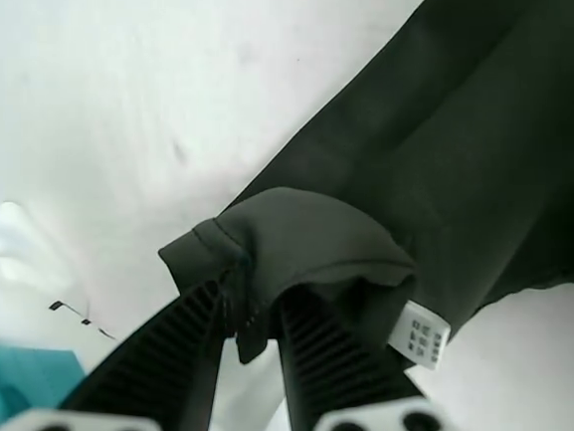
Which is farther away in this picture, point 420,294 or point 126,23?
A) point 420,294
B) point 126,23
Answer: B
Give me the range from the camera to point 172,116.
A) 29.2 cm
B) 19.7 cm
Answer: B
Need depth of point 311,389 from the camera.
A) 8.8 cm
B) 4.4 cm
Answer: A
